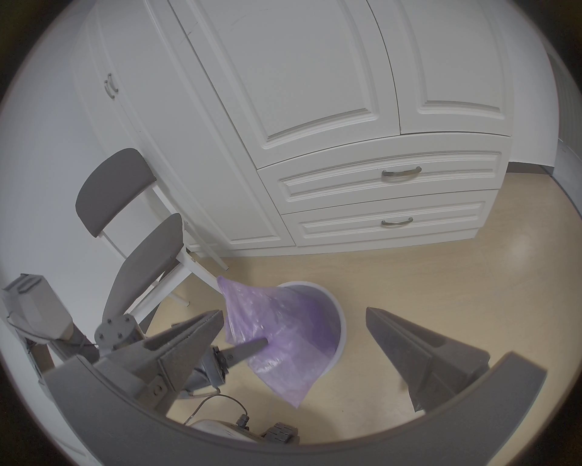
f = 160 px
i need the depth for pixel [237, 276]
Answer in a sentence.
The camera is separated from pixel [237, 276] by 801 millimetres.
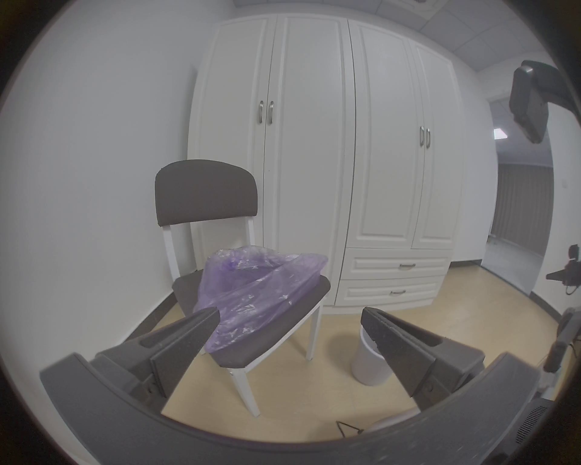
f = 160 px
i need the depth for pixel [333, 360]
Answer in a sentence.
The camera is separated from pixel [333, 360] by 576 millimetres.
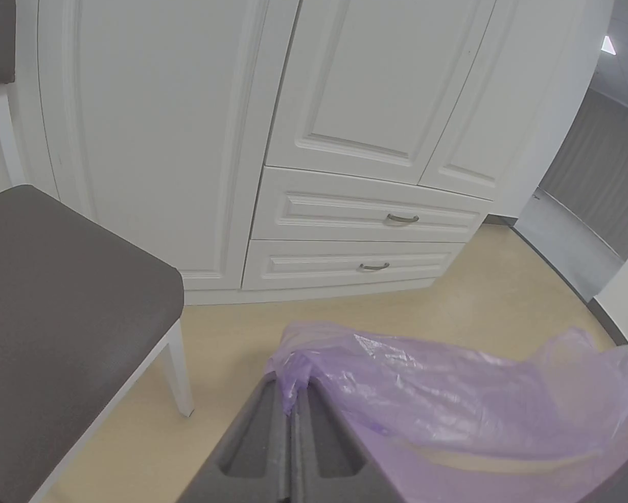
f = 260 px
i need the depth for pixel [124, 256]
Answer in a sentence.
The camera is separated from pixel [124, 256] by 242 millimetres.
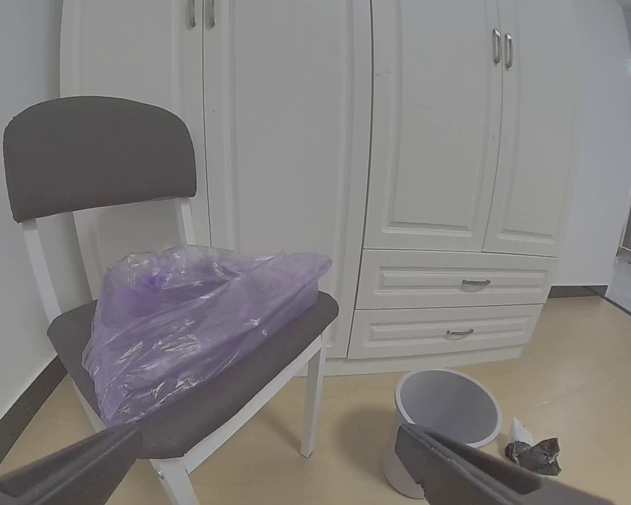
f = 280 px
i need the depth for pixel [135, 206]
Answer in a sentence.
The camera is separated from pixel [135, 206] by 626 millimetres.
